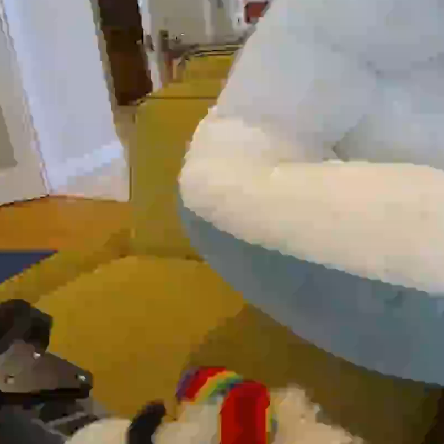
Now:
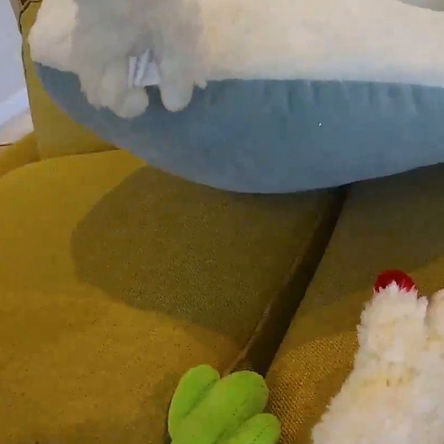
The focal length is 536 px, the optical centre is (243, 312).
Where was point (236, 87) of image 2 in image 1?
[416, 297]
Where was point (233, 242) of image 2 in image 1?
[353, 417]
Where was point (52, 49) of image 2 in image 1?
[210, 202]
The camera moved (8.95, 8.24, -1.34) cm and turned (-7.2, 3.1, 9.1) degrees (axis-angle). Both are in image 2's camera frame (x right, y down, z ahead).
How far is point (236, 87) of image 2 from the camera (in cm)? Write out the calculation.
Same point in image 1: (416, 297)
Lens distortion: small
Without the rotation = (416, 297) rotated by (7.2, -3.1, -9.1) degrees = (377, 205)
Disparity in x = 377 - 236 = 141 px
Pixels from centre = 377 - 243 = 134 px
Depth = (focal length × move right - pixels from centre × move ahead) / disparity = (536 × 8.95 - 134 × (-1.34)) / 141 = (4797.2 - (-179.56)) / 141 = 4976.76 / 141 = 35.3 cm
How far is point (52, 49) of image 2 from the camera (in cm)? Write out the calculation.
Same point in image 1: (210, 202)
Lens distortion: too large to triangulate
Estimated depth ≈ 41.8 cm
